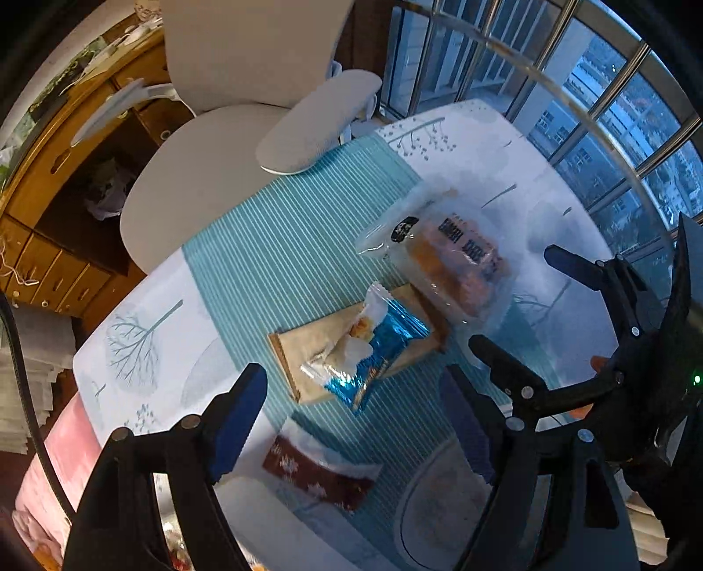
The point at (138, 315) and the point at (246, 511): which one is nearer to the camera?
Answer: The point at (246, 511).
The point at (498, 378) and the point at (352, 316): which one is nearer to the camera?
Answer: The point at (498, 378).
The point at (215, 118) and the point at (353, 401): which one is nearer to the camera?
Answer: The point at (353, 401).
Now find how far the point at (352, 316) is from the point at (236, 166).
Answer: 0.446 meters.
